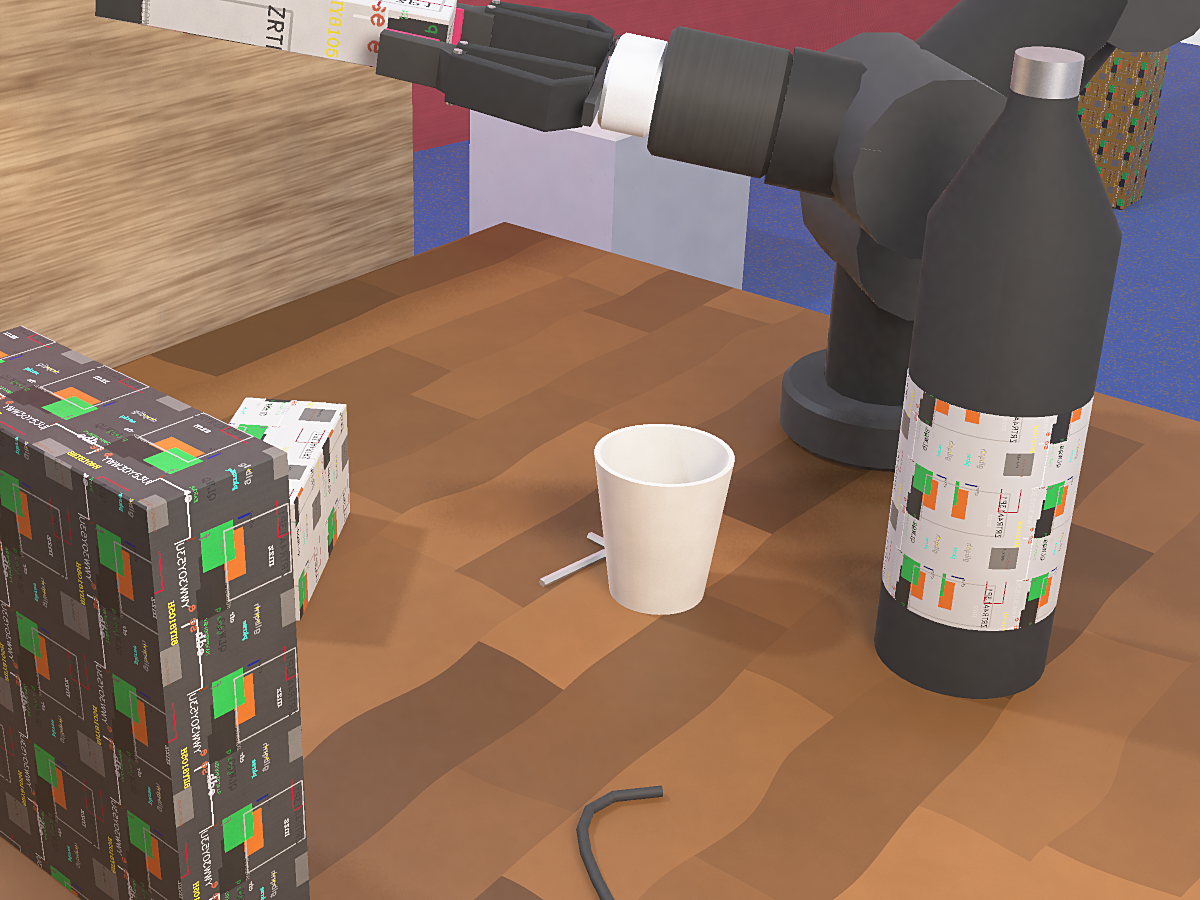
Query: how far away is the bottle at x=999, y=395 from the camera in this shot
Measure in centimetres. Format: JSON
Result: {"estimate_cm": 78.1}
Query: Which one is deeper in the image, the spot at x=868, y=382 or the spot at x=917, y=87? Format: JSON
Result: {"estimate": "spot at x=868, y=382"}
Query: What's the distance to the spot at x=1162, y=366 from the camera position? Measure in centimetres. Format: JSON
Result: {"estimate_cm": 281.4}
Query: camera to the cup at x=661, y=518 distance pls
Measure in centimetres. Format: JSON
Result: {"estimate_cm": 87.8}
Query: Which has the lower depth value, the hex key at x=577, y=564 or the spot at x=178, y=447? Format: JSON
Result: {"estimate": "spot at x=178, y=447"}
